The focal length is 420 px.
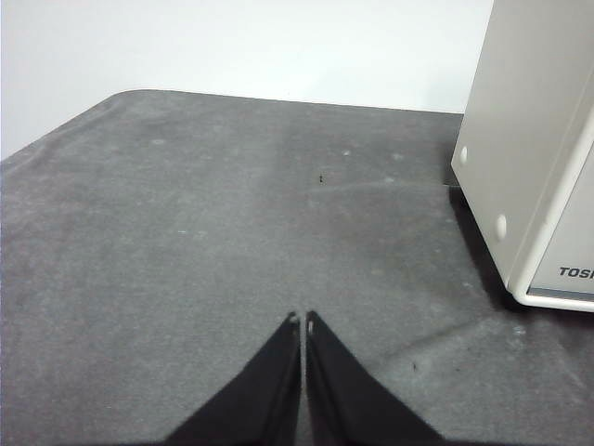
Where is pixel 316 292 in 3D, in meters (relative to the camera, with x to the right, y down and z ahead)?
(0.009, 0.051, 0.311)

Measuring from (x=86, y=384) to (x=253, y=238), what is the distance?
169mm

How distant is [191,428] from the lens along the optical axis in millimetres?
69

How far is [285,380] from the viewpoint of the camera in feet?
0.272

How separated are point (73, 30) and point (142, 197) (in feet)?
1.393

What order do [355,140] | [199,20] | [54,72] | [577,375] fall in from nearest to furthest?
1. [577,375]
2. [355,140]
3. [199,20]
4. [54,72]

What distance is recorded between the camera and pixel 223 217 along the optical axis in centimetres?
39.1

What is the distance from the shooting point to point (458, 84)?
2.181 feet

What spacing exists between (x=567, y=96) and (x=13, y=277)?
1.238 ft

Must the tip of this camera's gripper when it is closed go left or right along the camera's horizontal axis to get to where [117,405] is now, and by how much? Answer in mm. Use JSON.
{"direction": "left", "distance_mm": 101}

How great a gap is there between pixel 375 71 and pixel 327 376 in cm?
64.9

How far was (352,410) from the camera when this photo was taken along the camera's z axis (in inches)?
2.85

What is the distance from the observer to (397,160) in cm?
52.2

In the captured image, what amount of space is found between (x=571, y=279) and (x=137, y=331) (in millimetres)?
274

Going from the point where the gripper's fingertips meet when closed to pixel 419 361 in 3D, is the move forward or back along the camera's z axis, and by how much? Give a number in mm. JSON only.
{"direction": "forward", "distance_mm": 139}

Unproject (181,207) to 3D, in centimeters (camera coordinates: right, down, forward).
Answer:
(-11.7, -1.5, 40.2)

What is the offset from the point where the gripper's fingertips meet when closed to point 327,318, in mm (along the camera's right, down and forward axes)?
(15, 36, 167)

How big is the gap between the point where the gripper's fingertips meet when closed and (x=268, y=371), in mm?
38

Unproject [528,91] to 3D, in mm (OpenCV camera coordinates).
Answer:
(144, -85, 272)

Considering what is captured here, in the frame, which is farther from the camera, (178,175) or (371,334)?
(178,175)

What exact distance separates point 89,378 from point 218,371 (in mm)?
72

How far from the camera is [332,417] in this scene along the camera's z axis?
72 mm

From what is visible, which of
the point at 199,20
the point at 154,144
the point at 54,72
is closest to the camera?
the point at 154,144

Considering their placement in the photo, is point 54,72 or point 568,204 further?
point 54,72

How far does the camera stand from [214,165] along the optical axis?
1.585 feet

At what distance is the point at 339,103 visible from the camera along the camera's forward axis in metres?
0.698

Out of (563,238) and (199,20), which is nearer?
(563,238)
